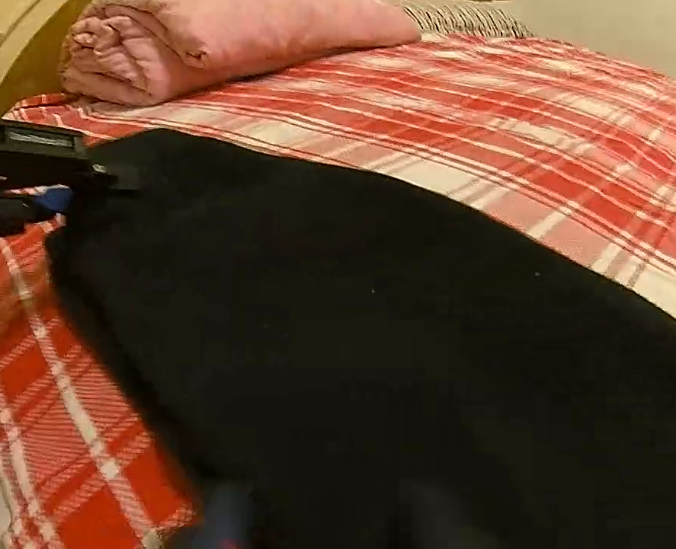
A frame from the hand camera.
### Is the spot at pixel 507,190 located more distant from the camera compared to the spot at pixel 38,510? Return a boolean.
true

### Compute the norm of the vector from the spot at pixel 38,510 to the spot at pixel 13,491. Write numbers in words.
twenty-five millimetres

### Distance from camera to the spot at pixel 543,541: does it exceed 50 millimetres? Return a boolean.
true

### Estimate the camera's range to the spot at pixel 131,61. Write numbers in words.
five hundred ninety-one millimetres

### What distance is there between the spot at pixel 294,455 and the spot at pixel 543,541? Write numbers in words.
seventy-six millimetres

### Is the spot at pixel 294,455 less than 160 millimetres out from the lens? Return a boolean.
true

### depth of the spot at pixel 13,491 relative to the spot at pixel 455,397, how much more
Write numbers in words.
twenty-one millimetres

